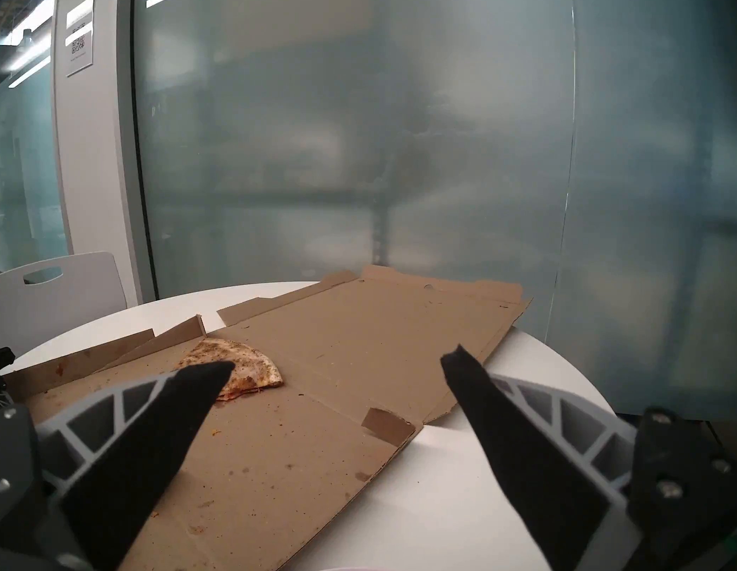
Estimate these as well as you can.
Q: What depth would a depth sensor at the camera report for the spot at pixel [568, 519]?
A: Maybe 0.062 meters.
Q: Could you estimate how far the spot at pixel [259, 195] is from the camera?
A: I'd estimate 0.998 meters.
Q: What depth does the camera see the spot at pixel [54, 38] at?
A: 1.046 meters from the camera.
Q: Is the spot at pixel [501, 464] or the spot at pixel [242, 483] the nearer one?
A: The spot at pixel [501, 464] is closest.
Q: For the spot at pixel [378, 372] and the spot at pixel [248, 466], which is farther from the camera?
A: It would be the spot at pixel [378, 372].
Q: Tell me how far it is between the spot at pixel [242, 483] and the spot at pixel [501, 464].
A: 0.274 meters
